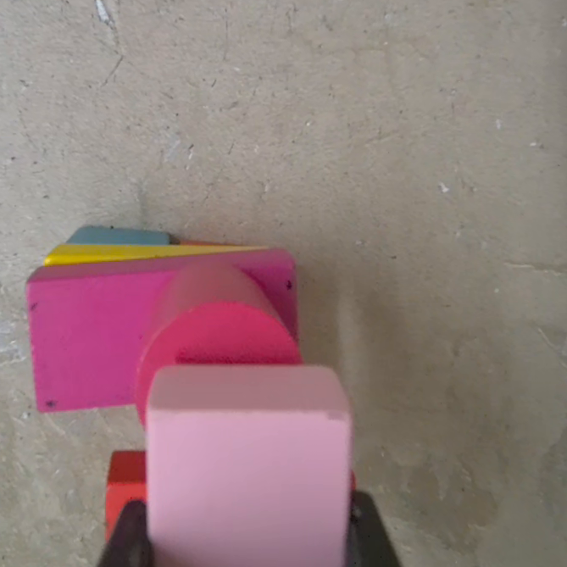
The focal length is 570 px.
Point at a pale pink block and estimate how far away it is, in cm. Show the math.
Location: (247, 428)
Opposite edges: (152, 544), (345, 544)
Size in the image = 345 − 152 = 193 px
True size ≈ 2.8 cm
Depth = focal length × true size / size in the image = 570 × 2.8 / 193 = 8.3 cm
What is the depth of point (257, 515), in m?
0.081
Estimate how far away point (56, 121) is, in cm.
17.7
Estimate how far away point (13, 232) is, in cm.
18.1
